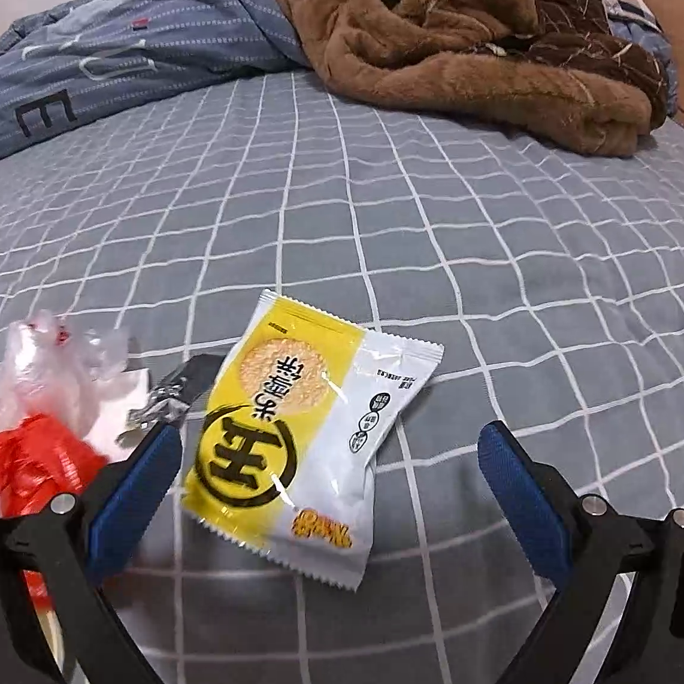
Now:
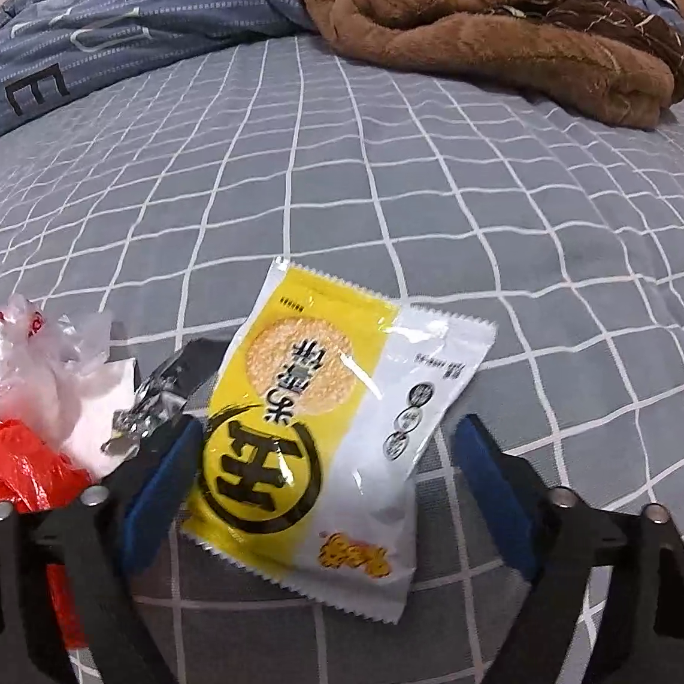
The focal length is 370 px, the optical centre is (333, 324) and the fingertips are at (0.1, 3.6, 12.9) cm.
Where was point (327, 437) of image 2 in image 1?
[303, 432]
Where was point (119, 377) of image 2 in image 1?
[134, 383]
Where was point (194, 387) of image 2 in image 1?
[198, 394]
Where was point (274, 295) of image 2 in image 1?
[263, 320]
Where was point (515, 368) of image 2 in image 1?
[470, 379]
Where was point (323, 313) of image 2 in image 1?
[303, 336]
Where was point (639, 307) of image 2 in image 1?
[596, 326]
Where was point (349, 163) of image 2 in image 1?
[335, 203]
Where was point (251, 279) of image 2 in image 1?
[246, 305]
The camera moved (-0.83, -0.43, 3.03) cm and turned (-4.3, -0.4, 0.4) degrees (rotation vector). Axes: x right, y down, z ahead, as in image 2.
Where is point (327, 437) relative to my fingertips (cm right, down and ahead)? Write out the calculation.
Match in image 1: (303, 432)
Lens distortion: small
Without the rotation = (303, 432) rotated by (4.3, 0.4, -0.4) degrees = (307, 403)
Shift in y = 403 − 437 = -34 px
Pixels from centre = 403 − 324 = 79 px
Depth = (focal length × move down − pixels from centre × move ahead) ÷ shift = (370 × (-0.43) − 79 × 3.03) ÷ (-34) = (-159.1 − 239.37) ÷ (-34) = -398.47 ÷ (-34) = 11.7 cm
Right of the camera = (x − centre x) × depth ÷ focal length = (327 − 333) × 11.7 ÷ 370 = -0.2 cm
Down from the camera = (y − centre y) × depth ÷ focal length = (437 − 324) × 11.7 ÷ 370 = 3.6 cm
From the fingertips = (right, down, depth) − fingertips = (-0.2, 3.6, 11.7) − (0.1, 3.6, 12.9) = (-0.3, 0.0, -1.2) cm
Would the fingertips close on that exact spot? yes
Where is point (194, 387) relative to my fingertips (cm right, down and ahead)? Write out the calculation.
Match in image 1: (198, 394)
Lens distortion: small
Without the rotation = (198, 394) rotated by (4.3, 0.4, -0.4) degrees = (203, 366)
Shift in y = 366 − 387 = -21 px
Pixels from centre = 366 − 324 = 42 px
Depth = (focal length × move down − pixels from centre × move ahead) ÷ shift = (370 × (-0.43) − 42 × 3.03) ÷ (-21) = (-159.1 − 127.26) ÷ (-21) = -286.36 ÷ (-21) = 13.6 cm
Right of the camera ≈ -5.4 cm
Down from the camera ≈ 2.5 cm
From the fingertips = (right, down, depth) − fingertips = (-5.4, 2.5, 13.6) − (0.1, 3.6, 12.9) = (-5.5, -1.1, 0.7) cm
Would the fingertips close on that exact spot? no
